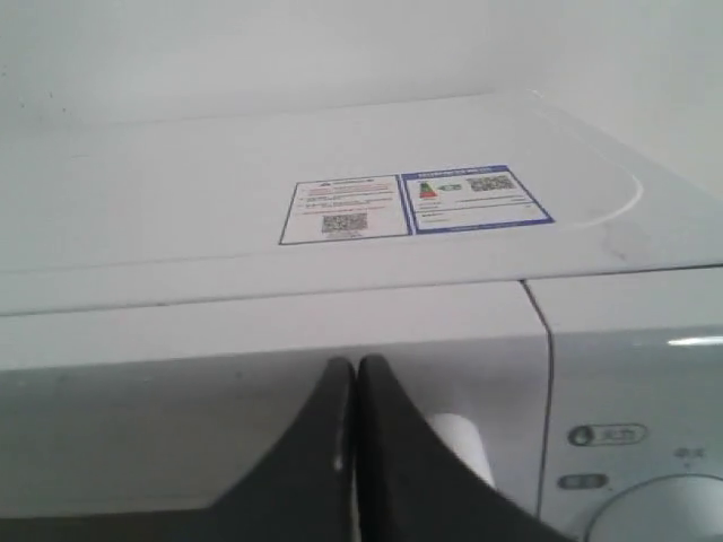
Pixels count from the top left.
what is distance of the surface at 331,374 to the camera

Approximately 105 mm.

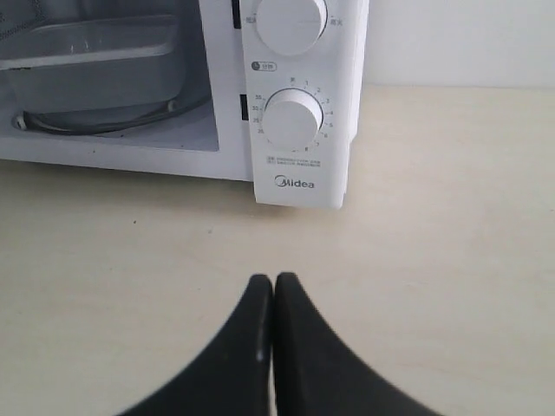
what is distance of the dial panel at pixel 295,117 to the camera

Approximately 324 mm.

